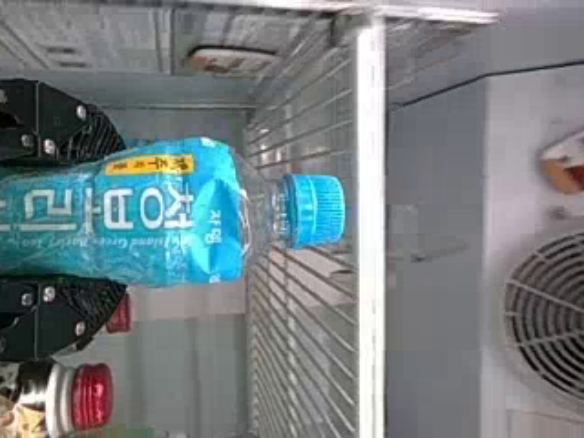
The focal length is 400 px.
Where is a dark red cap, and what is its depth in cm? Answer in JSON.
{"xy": [92, 382], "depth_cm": 23.3}
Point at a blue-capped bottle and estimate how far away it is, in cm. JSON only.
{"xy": [159, 216], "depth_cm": 13.8}
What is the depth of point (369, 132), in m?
0.198
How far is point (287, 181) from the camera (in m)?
0.176
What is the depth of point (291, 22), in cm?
24.3
